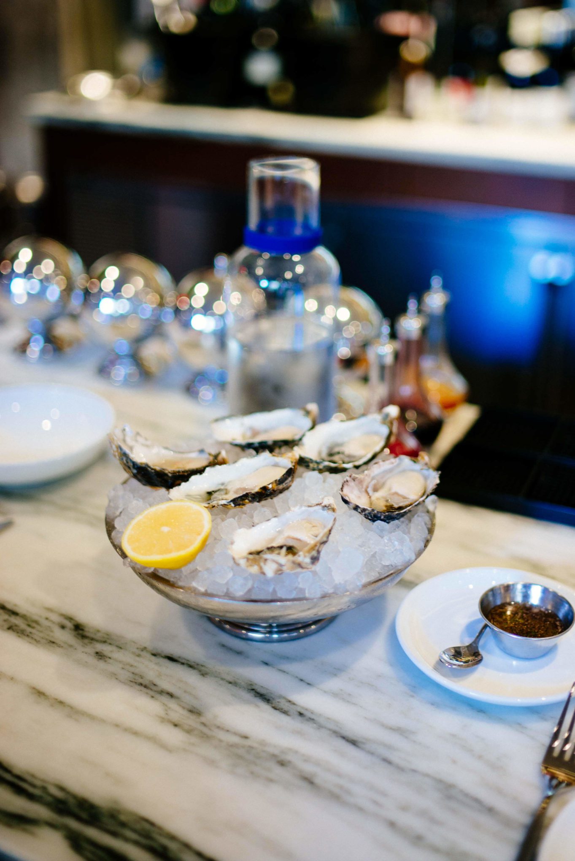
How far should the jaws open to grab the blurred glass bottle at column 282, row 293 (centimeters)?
9 cm or so.
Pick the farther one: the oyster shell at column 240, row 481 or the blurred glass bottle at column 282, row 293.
It's the blurred glass bottle.
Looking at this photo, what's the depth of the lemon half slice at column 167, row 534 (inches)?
About 32 in.
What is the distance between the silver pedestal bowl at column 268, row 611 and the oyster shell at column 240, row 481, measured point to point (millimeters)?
Close to 131 mm.
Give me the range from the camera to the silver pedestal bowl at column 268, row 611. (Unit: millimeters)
I'd say 795 mm.
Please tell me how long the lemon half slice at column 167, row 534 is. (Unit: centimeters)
Best guess, 6 cm.
